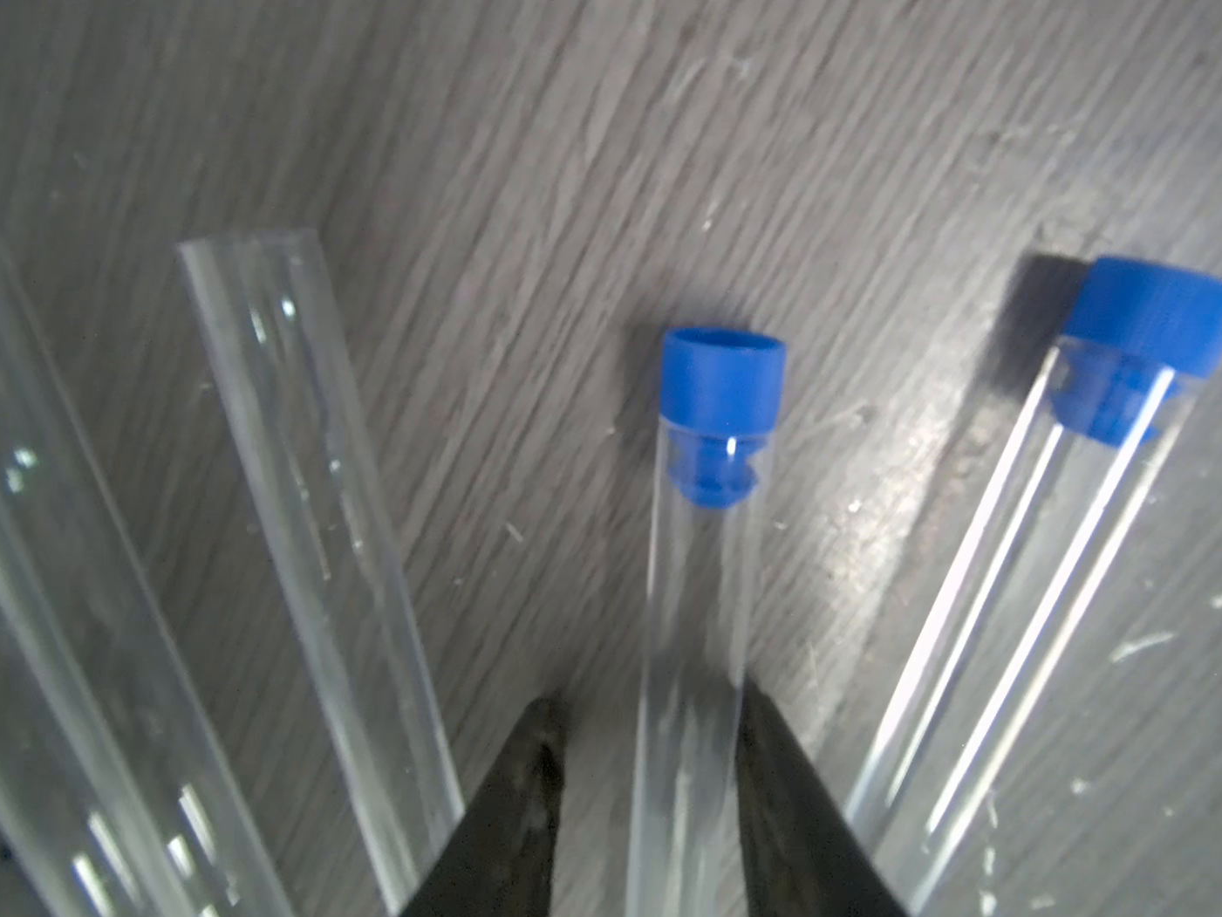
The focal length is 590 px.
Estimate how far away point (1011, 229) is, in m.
0.077
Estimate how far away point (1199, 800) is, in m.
0.096
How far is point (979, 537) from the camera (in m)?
0.086
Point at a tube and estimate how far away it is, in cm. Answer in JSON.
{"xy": [266, 307], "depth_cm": 8.2}
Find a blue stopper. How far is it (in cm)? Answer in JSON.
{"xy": [725, 369], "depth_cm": 7.2}
